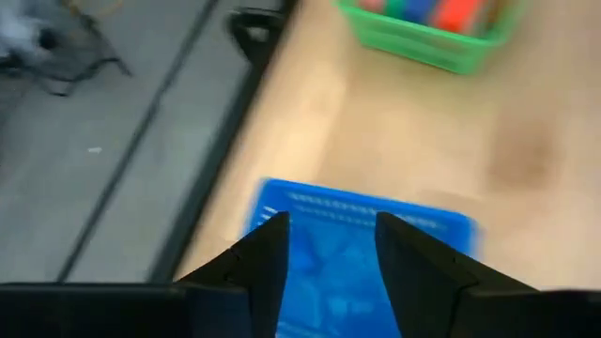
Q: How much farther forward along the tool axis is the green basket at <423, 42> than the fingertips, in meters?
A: 0.201 meters.
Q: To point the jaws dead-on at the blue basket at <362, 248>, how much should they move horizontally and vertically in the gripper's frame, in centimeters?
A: 3.8 centimeters right, 9.0 centimeters down.
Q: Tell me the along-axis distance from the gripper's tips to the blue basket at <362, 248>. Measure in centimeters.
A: 11.9 centimeters.
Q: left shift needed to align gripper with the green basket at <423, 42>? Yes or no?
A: No.
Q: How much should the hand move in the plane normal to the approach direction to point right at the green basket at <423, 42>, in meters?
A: 0.097 meters right, 0.072 meters up.
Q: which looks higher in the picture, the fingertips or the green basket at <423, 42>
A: The green basket at <423, 42>.
